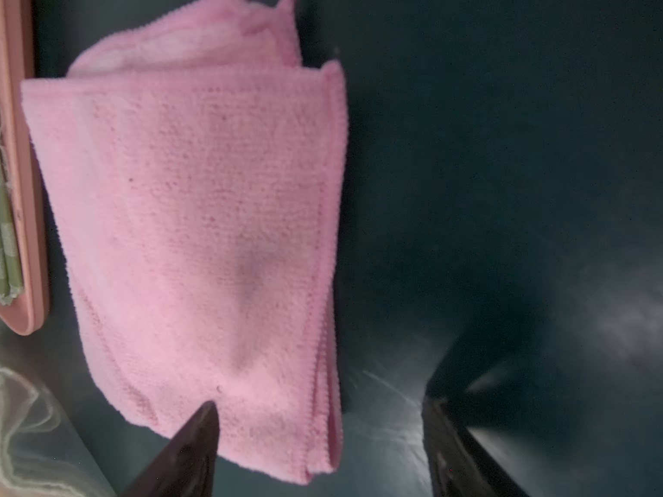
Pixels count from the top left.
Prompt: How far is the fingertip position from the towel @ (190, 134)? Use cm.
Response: 9.3 cm

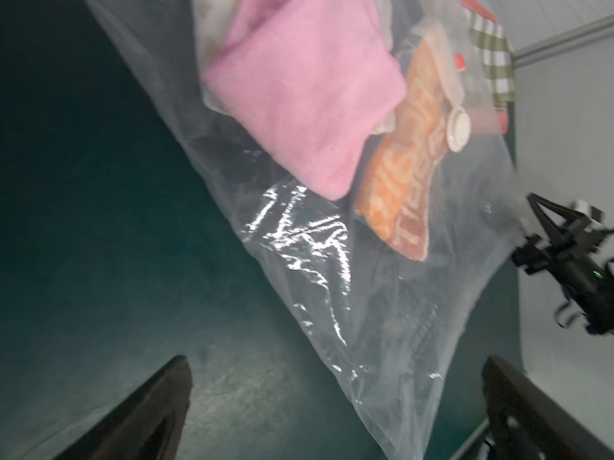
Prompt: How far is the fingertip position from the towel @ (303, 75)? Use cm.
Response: 13.7 cm

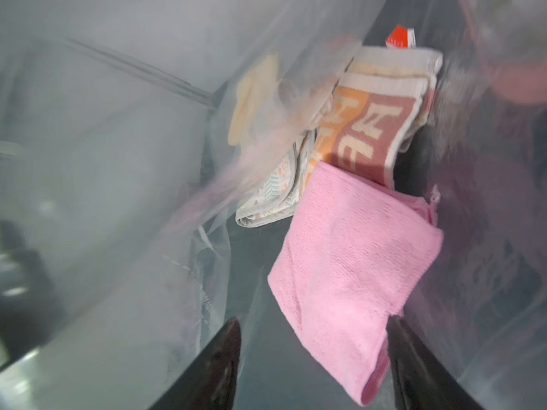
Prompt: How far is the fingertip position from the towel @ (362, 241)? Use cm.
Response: 10.0 cm

